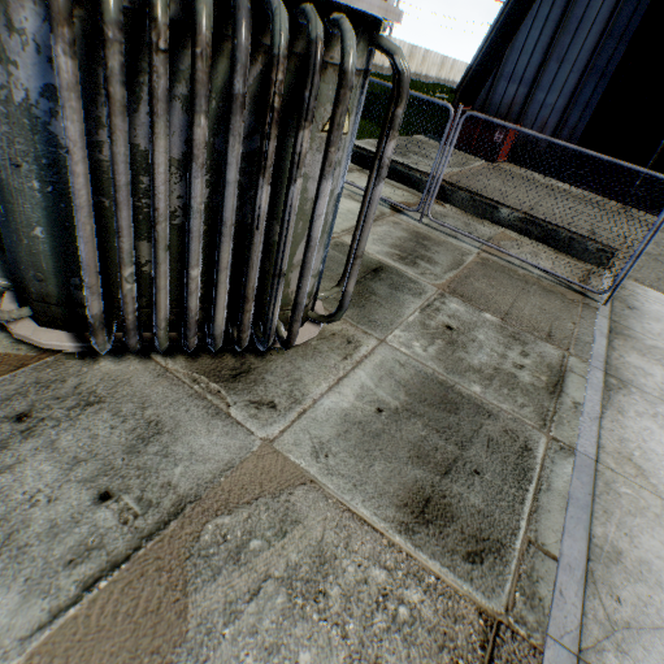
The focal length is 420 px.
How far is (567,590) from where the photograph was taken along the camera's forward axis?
287cm

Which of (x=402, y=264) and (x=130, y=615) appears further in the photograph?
(x=402, y=264)

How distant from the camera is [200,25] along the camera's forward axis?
2089 mm

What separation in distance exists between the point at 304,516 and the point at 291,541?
19 centimetres

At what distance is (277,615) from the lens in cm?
242

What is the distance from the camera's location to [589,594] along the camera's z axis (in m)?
2.88

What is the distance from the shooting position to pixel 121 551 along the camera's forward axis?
2.52 m

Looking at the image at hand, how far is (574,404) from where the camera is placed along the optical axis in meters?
4.60

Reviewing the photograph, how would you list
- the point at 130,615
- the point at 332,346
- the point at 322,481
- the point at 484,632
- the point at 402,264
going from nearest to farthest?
the point at 130,615
the point at 484,632
the point at 322,481
the point at 332,346
the point at 402,264

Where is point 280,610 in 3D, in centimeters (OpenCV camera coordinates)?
(-29, 159, 244)

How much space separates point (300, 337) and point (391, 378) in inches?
40.5

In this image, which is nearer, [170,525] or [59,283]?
[170,525]

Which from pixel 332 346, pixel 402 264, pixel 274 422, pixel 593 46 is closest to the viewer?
pixel 274 422

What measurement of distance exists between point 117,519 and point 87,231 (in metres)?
1.76

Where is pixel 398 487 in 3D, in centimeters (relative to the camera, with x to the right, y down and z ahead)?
(53, 121, 326)

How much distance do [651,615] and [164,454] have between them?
11.9 feet

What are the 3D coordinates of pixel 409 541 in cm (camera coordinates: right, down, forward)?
(55, 146, 293)

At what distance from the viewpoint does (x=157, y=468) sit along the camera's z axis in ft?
9.77

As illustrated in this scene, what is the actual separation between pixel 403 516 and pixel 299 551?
81cm

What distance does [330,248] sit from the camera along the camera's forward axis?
644 centimetres

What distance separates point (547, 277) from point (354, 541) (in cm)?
658

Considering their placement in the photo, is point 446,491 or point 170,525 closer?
point 170,525

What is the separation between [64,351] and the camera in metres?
3.51
